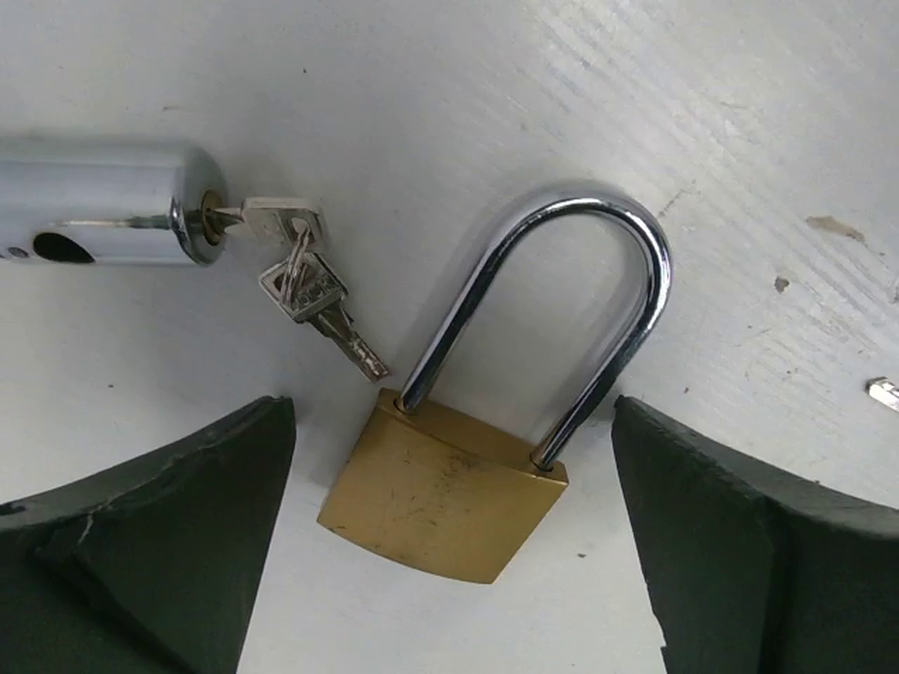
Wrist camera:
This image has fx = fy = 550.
Does nudging the steel shackle @ [566, 200] on its right side, as the camera sees it, move it closer or farther, relative to the small key @ [316, 302]?
closer
Suppose a tracker confused the two and placed the steel shackle @ [566, 200] at the small key @ [316, 302]'s location. In the image, is its error toward the right or left?
left
